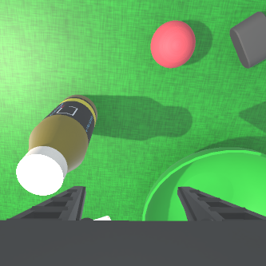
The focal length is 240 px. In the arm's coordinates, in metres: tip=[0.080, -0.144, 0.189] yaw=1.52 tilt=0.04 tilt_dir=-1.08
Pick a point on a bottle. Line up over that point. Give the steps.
Bottle: pixel (57, 145)
Spot straight below the gripper: (125, 106)
Gap right in the image ≈ -0.049 m
Gap up in the image ≈ 0.003 m
Image right, in the arm's axes = (cos(yaw), sin(yaw)) = (cos(1.52), sin(1.52)) = (0.051, 0.999)
Image up, in the arm's axes = (-sin(yaw), cos(yaw)) = (-0.999, 0.051)
Move = gap right * image right + gap up * image up = -0.049 * (0.051, 0.999) + 0.003 * (-0.999, 0.051) = (-0.005, -0.049) m
Goal = tip + move = (0.080, -0.144) + (-0.005, -0.049) = (0.075, -0.193) m
Length of the move = sqrt((-0.005)^2 + (-0.049)^2) = 0.049 m
Already lined up (within 0.02 m)? 0.049 >= 0.02, so no
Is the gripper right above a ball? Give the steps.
Ball: pixel (173, 44)
Spot straight below the gripper: (125, 106)
Gap right in the image ≈ 0.041 m
Gap up in the image ≈ 0.067 m
Image right, in the arm's axes = (cos(yaw), sin(yaw)) = (cos(1.52), sin(1.52)) = (0.051, 0.999)
Image up, in the arm's axes = (-sin(yaw), cos(yaw)) = (-0.999, 0.051)
Move = gap right * image right + gap up * image up = 0.041 * (0.051, 0.999) + 0.067 * (-0.999, 0.051) = (-0.065, 0.044) m
Goal = tip + move = (0.080, -0.144) + (-0.065, 0.044) = (0.015, -0.100) m
Length of the move = sqrt((-0.065)^2 + 0.044^2) = 0.078 m
Lined up (within 0.02 m)? 0.078 >= 0.02, so no
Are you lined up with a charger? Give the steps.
Charger: pixel (256, 38)
Spot straight below the gripper: (125, 106)
Gap right in the image ≈ 0.125 m
Gap up in the image ≈ 0.071 m
Image right, in the arm's axes = (cos(yaw), sin(yaw)) = (cos(1.52), sin(1.52)) = (0.051, 0.999)
Image up, in the arm's axes = (-sin(yaw), cos(yaw)) = (-0.999, 0.051)
Move = gap right * image right + gap up * image up = 0.125 * (0.051, 0.999) + 0.071 * (-0.999, 0.051) = (-0.065, 0.128) m
Goal = tip + move = (0.080, -0.144) + (-0.065, 0.128) = (0.015, -0.016) m
Length of the move = sqrt((-0.065)^2 + 0.128^2) = 0.144 m
Lined up (within 0.02 m)? 0.144 >= 0.02, so no
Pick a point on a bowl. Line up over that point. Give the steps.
Bowl: pixel (229, 183)
Spot straight below the gripper: (125, 106)
Gap right in the image ≈ 0.141 m
Gap up in the image ≈ -0.102 m
Image right, in the arm's axes = (cos(yaw), sin(yaw)) = (cos(1.52), sin(1.52)) = (0.051, 0.999)
Image up, in the arm's axes = (-sin(yaw), cos(yaw)) = (-0.999, 0.051)
Move = gap right * image right + gap up * image up = 0.141 * (0.051, 0.999) + (-0.102) * (-0.999, 0.051) = (0.109, 0.136) m
Goal = tip + move = (0.080, -0.144) + (0.109, 0.136) = (0.189, -0.008) m
Length of the move = sqrt(0.109^2 + 0.136^2) = 0.174 m
Already lined up (within 0.02 m)? 0.174 >= 0.02, so no
